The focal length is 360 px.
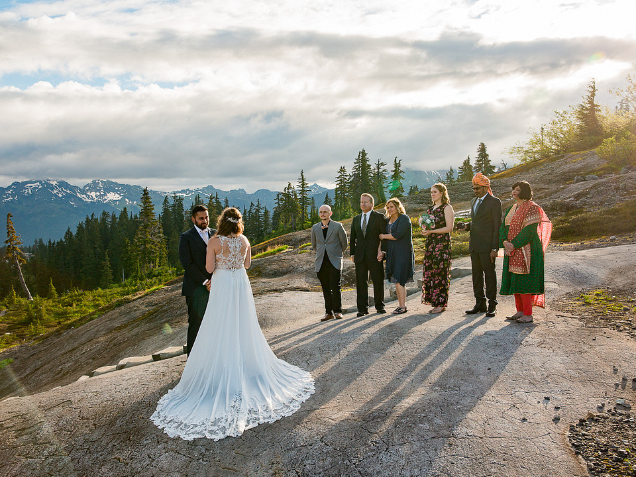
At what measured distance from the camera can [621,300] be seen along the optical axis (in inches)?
321

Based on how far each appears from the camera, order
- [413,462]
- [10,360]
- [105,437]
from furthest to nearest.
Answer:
[10,360] → [105,437] → [413,462]

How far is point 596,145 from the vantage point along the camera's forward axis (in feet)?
184

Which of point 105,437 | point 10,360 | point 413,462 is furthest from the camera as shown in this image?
point 10,360

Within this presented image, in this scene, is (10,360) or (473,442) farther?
(10,360)

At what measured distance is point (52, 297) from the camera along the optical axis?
2081 inches

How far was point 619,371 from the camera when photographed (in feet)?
16.0

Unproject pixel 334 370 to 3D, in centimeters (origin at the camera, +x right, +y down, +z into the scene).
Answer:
(26, 205, 557)

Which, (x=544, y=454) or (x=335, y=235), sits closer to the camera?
(x=544, y=454)

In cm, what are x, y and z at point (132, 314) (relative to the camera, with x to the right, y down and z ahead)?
(-947, 389, 1832)

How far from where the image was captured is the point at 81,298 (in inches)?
1893

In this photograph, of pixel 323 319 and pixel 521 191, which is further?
pixel 323 319

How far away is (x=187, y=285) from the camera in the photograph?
21.5ft

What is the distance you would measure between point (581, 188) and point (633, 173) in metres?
3.17

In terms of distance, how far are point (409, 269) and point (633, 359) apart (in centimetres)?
405

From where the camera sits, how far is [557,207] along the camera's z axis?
942 inches

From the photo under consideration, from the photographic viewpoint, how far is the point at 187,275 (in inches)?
259

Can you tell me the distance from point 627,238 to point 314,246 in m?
14.2

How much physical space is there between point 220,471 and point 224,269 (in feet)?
8.50

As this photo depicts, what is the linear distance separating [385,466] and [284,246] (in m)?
27.5

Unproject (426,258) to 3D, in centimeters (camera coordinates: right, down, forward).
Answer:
(247, 45, 820)

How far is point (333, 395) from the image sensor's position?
480cm

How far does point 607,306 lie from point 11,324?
52.1 meters
